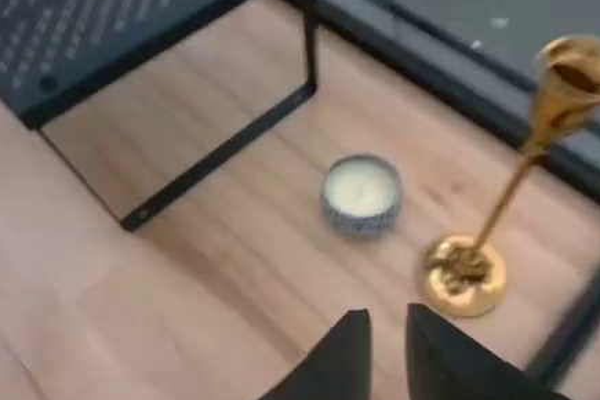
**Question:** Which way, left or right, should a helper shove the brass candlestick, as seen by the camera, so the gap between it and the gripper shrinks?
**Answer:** left

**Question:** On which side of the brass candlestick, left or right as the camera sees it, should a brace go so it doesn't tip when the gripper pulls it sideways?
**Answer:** left

